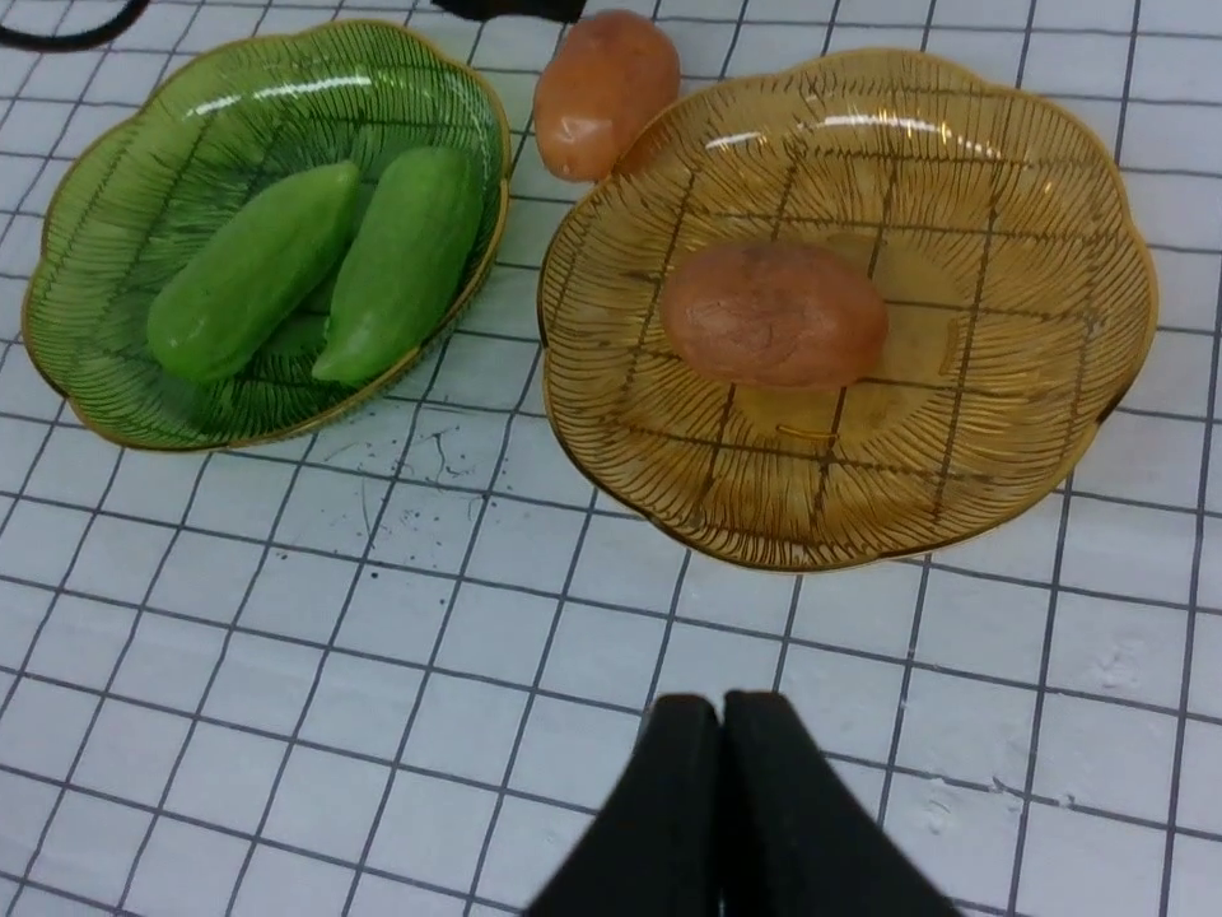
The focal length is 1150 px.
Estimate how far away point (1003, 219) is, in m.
0.509
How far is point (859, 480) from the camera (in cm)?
47.4
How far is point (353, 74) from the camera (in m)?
0.601
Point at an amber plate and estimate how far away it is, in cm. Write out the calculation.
Pixel: (1064, 320)
Edge pixels: (542, 390), (1141, 235)
Size in pixels = sqrt((1141 - 542)^2 + (390 - 235)^2) = 619 px
Physical size: about 24.8 cm
Distance from the camera = focal length * physical size / size in pixels = 1150 * 24.8 / 619 = 46.1 cm
